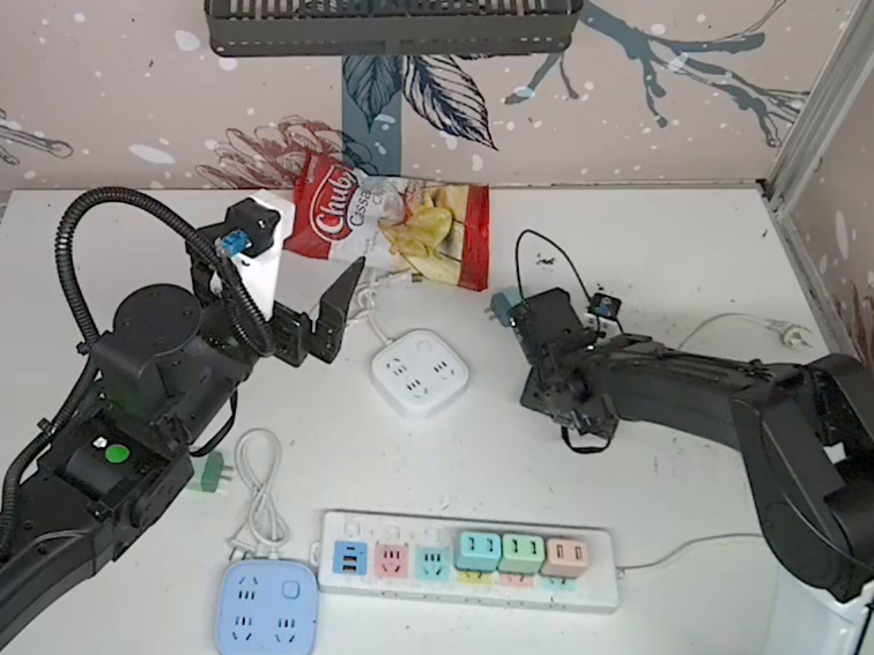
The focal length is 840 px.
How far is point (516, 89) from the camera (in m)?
1.155
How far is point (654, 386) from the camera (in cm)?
65.5
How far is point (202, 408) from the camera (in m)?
0.597
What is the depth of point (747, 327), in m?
1.061
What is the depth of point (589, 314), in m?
0.925
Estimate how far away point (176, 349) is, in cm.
52.2
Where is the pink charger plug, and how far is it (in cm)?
(567, 557), 81.8 cm
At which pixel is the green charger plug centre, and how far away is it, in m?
(521, 555), 0.818 m
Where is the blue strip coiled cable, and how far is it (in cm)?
(267, 526), 90.3 cm
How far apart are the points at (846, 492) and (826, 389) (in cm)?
7.6
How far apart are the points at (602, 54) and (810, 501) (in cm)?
73.9
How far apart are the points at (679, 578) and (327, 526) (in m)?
0.371
